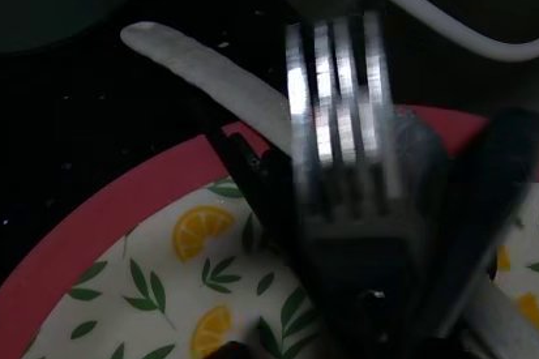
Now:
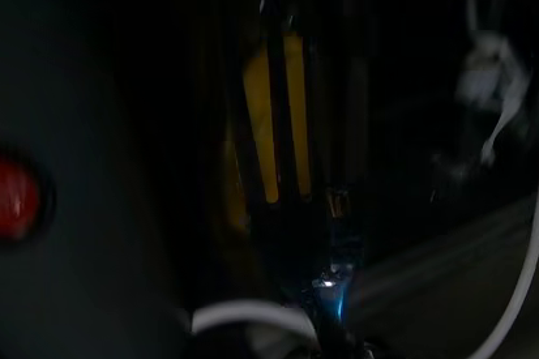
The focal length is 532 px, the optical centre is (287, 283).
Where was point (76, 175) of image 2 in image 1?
out of view
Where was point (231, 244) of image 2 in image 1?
out of view
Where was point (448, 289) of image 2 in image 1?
out of view
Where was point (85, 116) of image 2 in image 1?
out of view
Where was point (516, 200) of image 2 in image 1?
out of view
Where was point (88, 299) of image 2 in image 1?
out of view
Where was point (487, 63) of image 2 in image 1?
out of view
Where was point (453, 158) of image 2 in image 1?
out of view
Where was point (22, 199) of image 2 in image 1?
out of view
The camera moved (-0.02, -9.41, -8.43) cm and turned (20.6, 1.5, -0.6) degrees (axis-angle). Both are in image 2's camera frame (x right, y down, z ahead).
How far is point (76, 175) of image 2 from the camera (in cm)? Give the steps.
Same point in image 1: out of view, so can't triangulate
Estimated depth ≈ 21.9 cm
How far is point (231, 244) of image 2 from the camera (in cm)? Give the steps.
Same point in image 1: out of view, so can't triangulate
Estimated depth ≈ 40.5 cm
